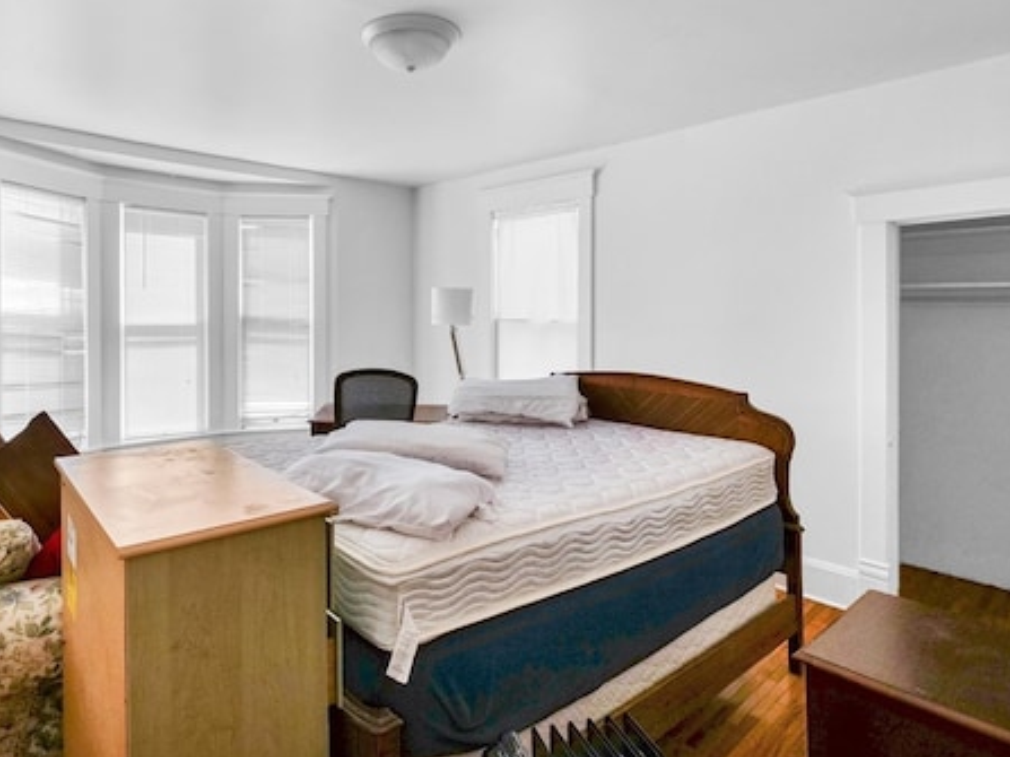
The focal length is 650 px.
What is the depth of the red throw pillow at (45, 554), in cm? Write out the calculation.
Endpoints: (54, 529), (54, 576)
Physical size ~ 13.2 cm
Size in the image = 576 - 529 = 47 px
Depth = focal length * physical size / size in the image = 650 * 13.2 / 47 = 182.6 cm
